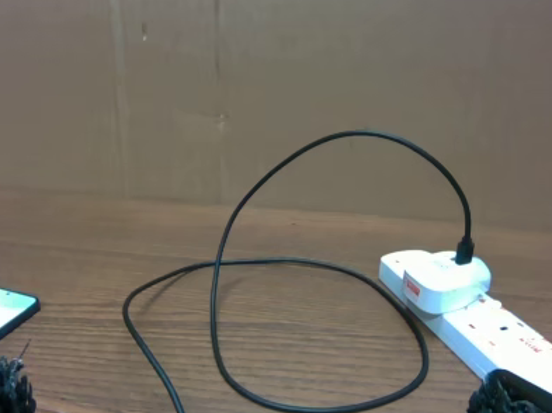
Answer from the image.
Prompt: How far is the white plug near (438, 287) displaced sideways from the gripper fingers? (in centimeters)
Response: 14.4 centimeters right

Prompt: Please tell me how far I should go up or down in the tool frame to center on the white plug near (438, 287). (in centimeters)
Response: 13.1 centimeters down

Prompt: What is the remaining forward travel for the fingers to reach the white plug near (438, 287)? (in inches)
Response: around 9.7 inches

